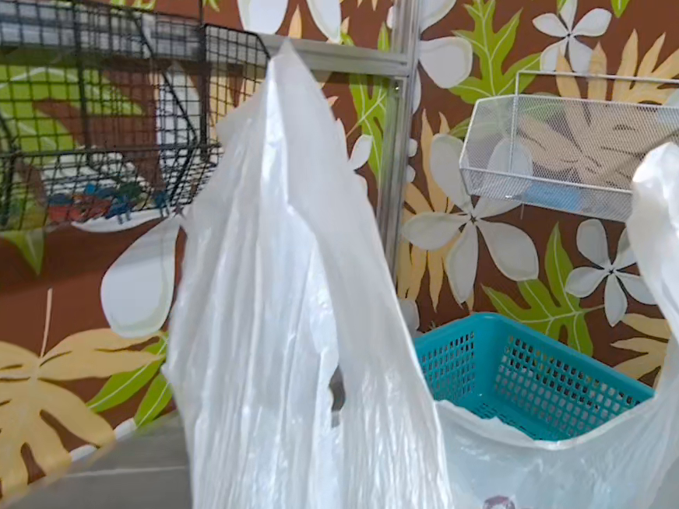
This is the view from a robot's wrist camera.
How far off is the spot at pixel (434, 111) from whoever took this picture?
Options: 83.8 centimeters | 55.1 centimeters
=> 83.8 centimeters
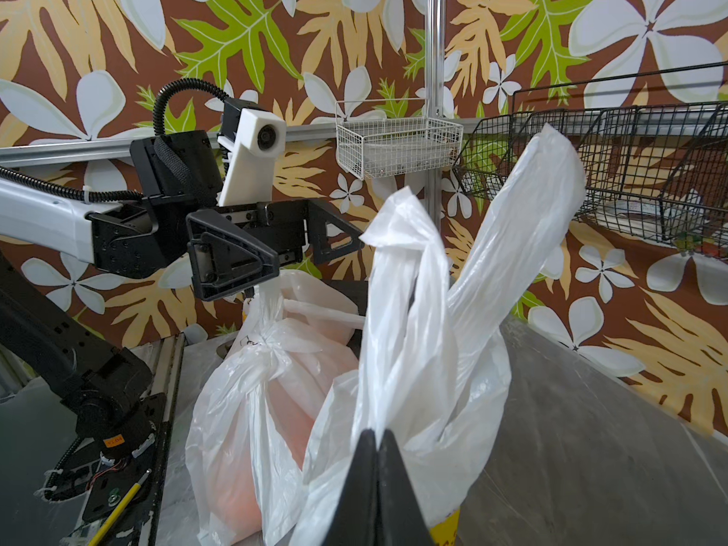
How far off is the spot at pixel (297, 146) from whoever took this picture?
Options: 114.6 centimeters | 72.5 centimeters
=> 72.5 centimeters
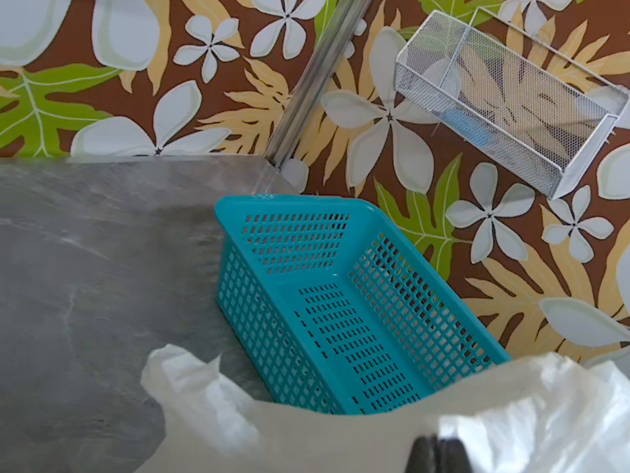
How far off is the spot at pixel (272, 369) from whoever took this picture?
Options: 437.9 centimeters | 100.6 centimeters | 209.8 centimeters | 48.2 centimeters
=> 48.2 centimeters
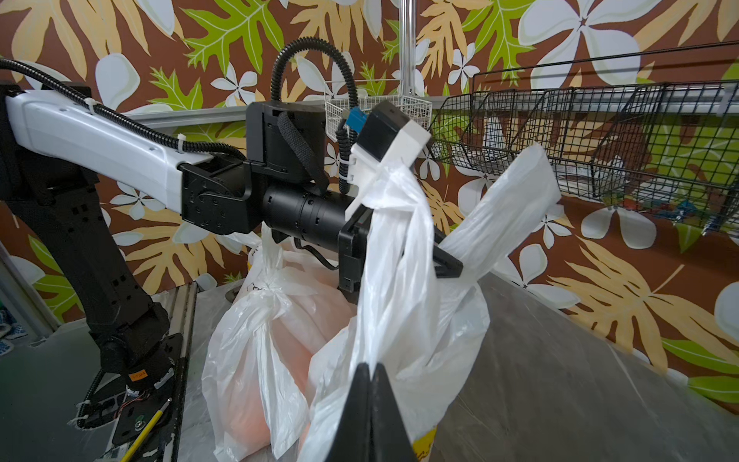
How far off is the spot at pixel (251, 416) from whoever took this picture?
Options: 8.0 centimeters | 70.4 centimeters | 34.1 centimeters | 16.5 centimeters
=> 34.1 centimeters
